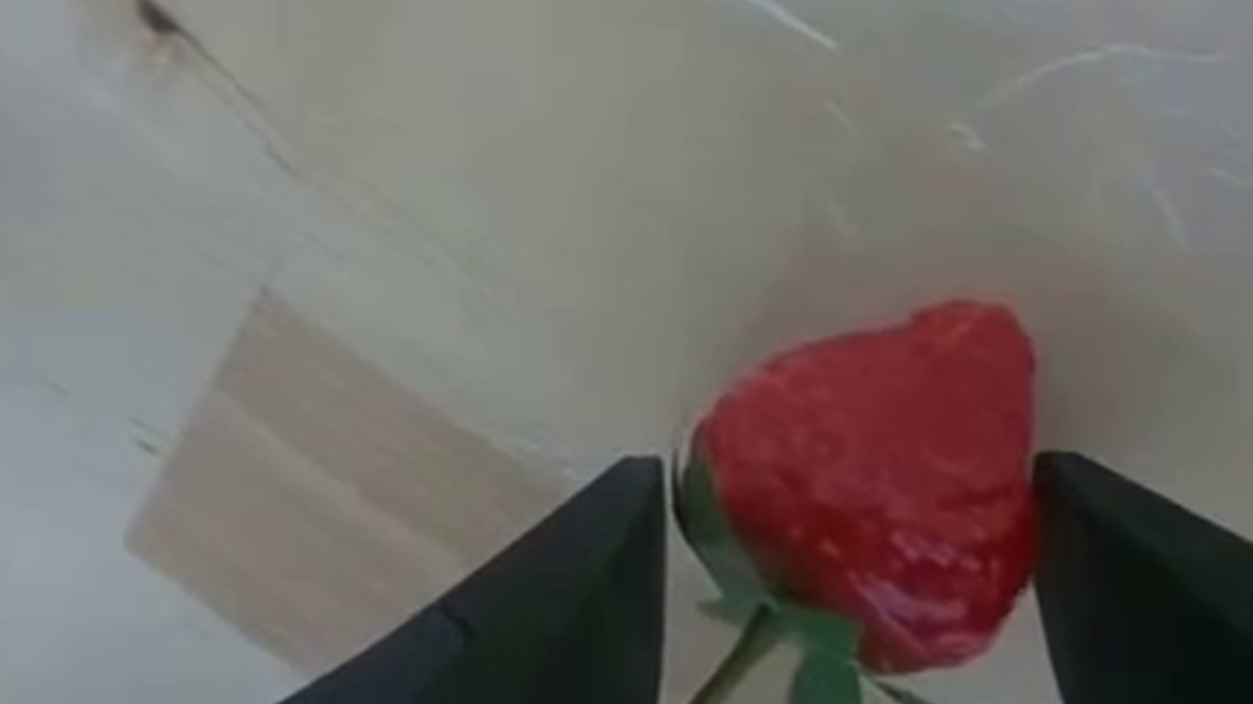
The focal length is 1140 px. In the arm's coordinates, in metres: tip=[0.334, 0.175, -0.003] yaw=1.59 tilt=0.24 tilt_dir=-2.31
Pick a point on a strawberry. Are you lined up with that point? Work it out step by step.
Strawberry: at (859, 492)
Going straight down, the gripper lands at: (852, 493)
Error right in the image ≈ 0.002 m
Error up in the image ≈ 0.006 m
Image right, in the arm's axes = (cos(yaw), sin(yaw)) = (cos(1.59), sin(1.59)) = (-0.019, 1.000)
Image up, in the arm's axes = (-sin(yaw), cos(yaw)) = (-1.000, -0.019)
Move = error right × image right + error up × image up = 0.002 × (-0.019, 1.000) + 0.006 × (-1.000, -0.019) = (-0.006, 0.002) m
New position = tip + move = (0.334, 0.175) + (-0.006, 0.002) = (0.328, 0.177) m
Distance to move = √((-0.006)² + 0.002²) = 0.006 m
Lined up (within 0.02 m)? 0.006 < 0.02, so yes
